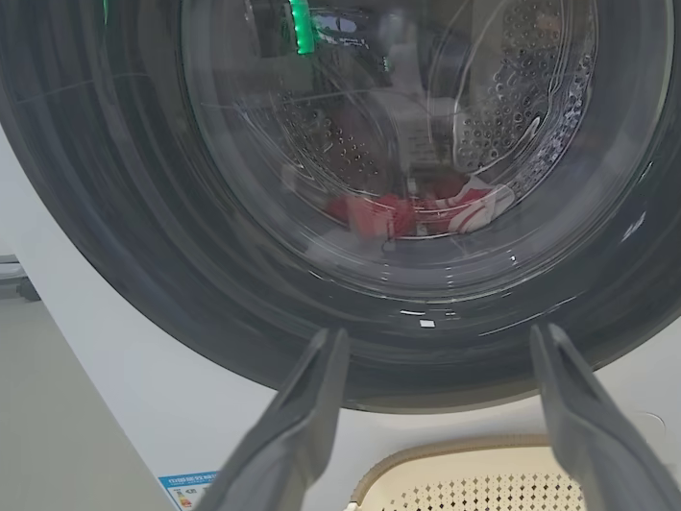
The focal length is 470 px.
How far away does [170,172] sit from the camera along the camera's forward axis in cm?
32.7

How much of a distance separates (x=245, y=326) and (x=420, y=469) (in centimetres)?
21.6

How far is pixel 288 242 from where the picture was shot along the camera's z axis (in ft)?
1.212

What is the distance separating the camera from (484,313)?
34.5cm

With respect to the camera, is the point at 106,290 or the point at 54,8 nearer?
the point at 54,8

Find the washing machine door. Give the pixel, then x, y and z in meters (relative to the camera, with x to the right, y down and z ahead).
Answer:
[106,228], at (-0.142, -0.016, 0.321)

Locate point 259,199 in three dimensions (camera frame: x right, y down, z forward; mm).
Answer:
(-57, -41, 363)

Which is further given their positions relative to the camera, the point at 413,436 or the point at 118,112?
the point at 413,436

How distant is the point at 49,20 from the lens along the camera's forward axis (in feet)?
0.865

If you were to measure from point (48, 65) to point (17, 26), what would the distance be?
0.021 meters

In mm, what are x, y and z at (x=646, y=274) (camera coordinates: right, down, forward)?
(216, 12, 297)

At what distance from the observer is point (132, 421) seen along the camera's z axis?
0.440 meters

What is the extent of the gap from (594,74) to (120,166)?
317mm

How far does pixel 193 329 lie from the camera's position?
35.7cm

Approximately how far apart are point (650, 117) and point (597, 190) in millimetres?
59

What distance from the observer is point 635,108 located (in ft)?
0.959

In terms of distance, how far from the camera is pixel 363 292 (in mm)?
372

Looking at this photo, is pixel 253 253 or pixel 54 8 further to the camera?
pixel 253 253

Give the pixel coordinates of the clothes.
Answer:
[402,209]
